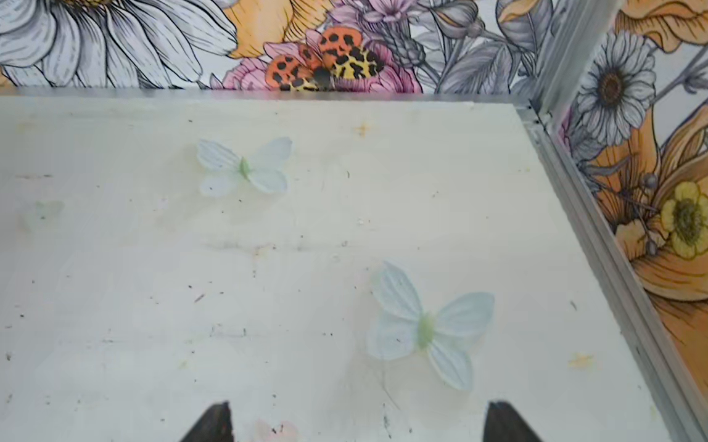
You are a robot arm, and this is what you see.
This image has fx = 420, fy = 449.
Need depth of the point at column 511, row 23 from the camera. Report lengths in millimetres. Around 495 mm.
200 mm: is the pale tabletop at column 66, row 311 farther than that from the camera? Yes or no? yes
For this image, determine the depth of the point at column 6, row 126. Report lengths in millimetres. The point at column 6, row 126 sits about 457 mm away.
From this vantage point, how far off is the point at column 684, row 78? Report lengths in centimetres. Roughly 37.0 cm from the viewpoint.
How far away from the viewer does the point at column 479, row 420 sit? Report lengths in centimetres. The depth is 30.5 cm.
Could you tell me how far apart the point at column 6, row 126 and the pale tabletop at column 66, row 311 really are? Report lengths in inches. Roughly 10.2 in.
